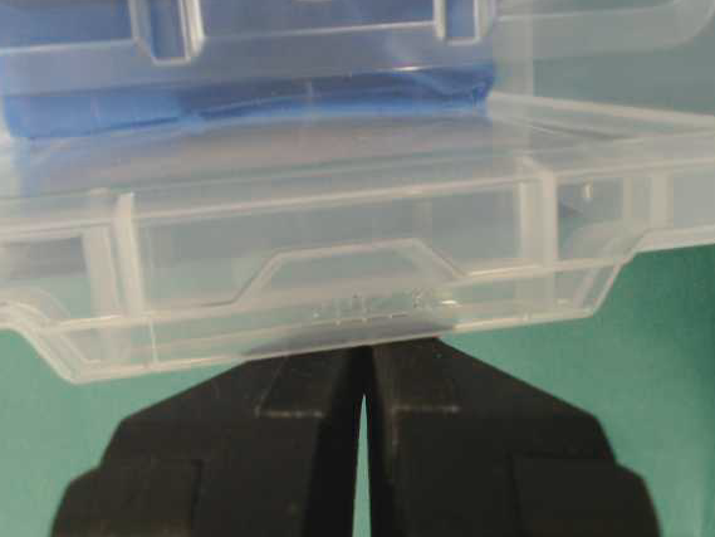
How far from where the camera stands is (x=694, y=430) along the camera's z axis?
0.33m

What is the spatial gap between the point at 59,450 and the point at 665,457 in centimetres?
23.6

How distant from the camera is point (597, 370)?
321mm

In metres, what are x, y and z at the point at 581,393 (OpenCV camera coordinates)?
(0.088, 0.049, 0.322)

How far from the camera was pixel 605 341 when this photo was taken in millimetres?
319

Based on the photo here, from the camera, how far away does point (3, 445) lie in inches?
11.26

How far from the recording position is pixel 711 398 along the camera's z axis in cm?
33.2

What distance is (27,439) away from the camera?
28.7 centimetres

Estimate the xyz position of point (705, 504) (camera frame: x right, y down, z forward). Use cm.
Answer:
(14.7, 10.0, 34.2)

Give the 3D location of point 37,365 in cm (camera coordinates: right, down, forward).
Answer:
(-11.0, 3.3, 28.3)

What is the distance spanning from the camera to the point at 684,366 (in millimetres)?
327

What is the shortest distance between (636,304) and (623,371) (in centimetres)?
2.7

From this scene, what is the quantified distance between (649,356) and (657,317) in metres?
0.02

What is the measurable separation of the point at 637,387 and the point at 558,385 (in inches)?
1.34

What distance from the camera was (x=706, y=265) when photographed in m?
0.32

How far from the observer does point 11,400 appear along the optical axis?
28.3cm
